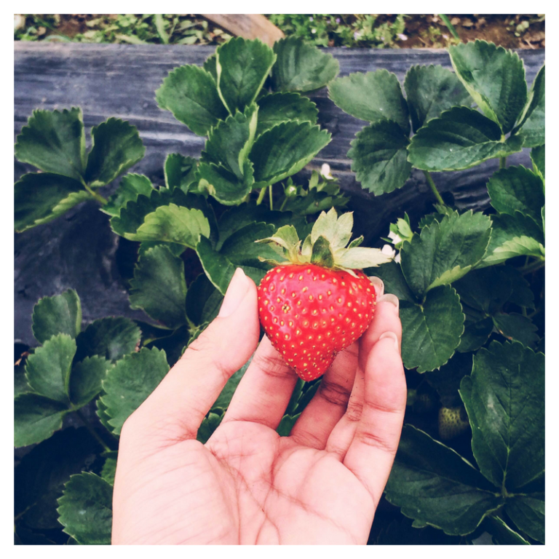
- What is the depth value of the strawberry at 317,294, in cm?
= 22.6
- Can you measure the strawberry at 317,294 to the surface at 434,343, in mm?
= 56
